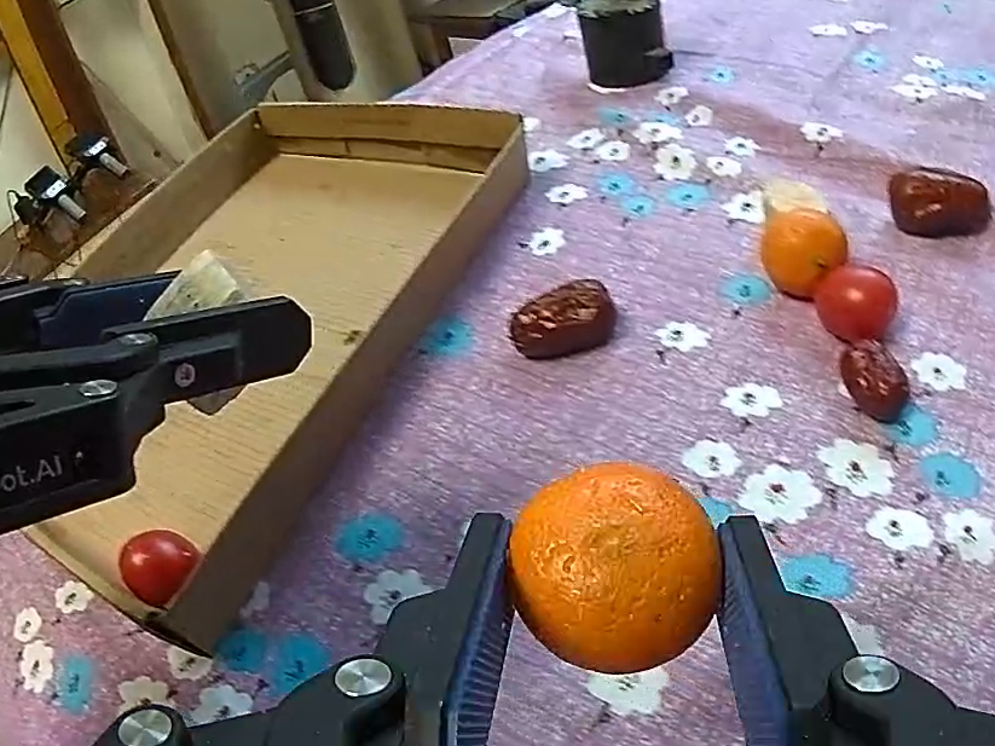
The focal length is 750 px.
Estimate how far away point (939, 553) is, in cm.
21.3
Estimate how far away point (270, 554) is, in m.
0.246
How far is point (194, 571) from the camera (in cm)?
20.8
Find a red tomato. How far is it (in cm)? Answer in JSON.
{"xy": [855, 300], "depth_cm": 27.2}
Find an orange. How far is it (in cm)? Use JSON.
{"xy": [613, 556], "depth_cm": 10.5}
